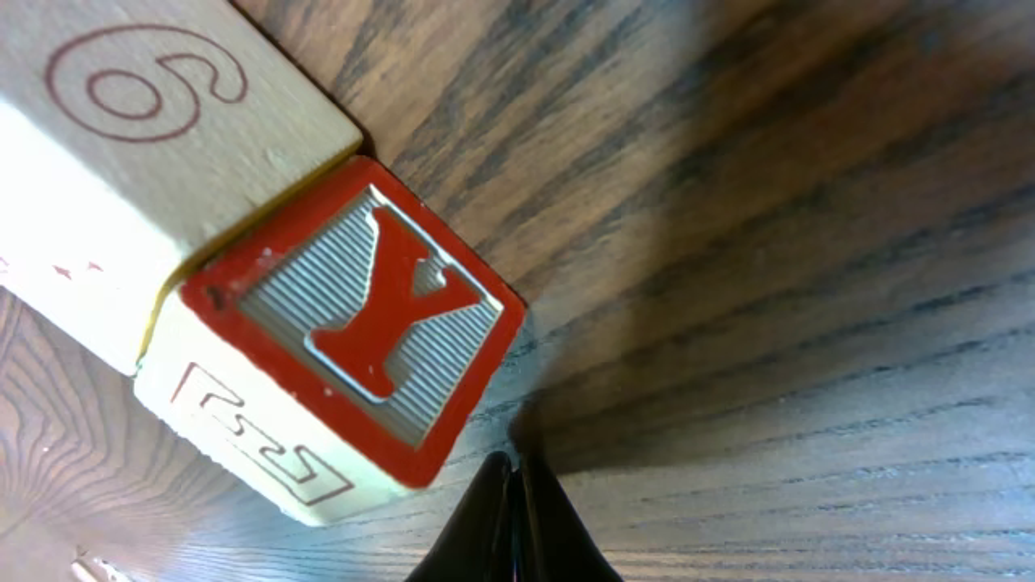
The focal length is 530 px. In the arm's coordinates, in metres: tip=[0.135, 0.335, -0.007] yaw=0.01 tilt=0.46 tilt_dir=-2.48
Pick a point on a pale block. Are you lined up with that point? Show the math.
Pale block: pixel (170, 128)
Where the gripper would land: (519, 463)
Error right in the picture ~ -0.028 m
Error up in the picture ~ 0.068 m
Picture right, in the arm's axes = (cos(yaw), sin(yaw)) = (cos(0.01), sin(0.01)) = (1.000, 0.010)
Picture up, in the arm's axes = (-sin(yaw), cos(yaw)) = (-0.010, 1.000)
Move = error right * picture right + error up * picture up = -0.028 * (1.000, 0.010) + 0.068 * (-0.010, 1.000) = (-0.029, 0.068) m
Target = tip + move = (0.135, 0.335) + (-0.029, 0.068) = (0.106, 0.403) m
Length of the move = sqrt((-0.029)**2 + 0.068**2) = 0.074 m
Lined up (within 0.02 m)? 0.074 >= 0.02, so no
